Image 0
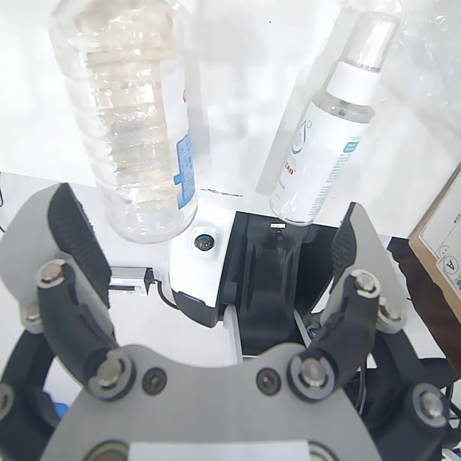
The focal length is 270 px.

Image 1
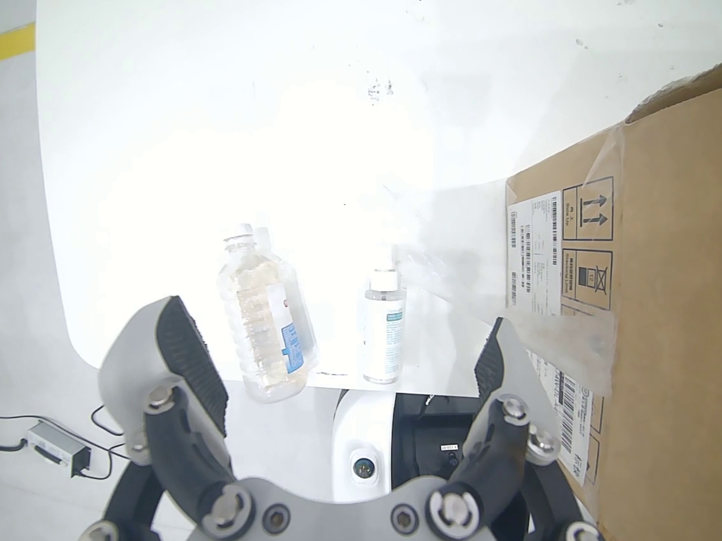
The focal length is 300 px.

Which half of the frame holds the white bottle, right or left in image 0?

right

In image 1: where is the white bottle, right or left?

left

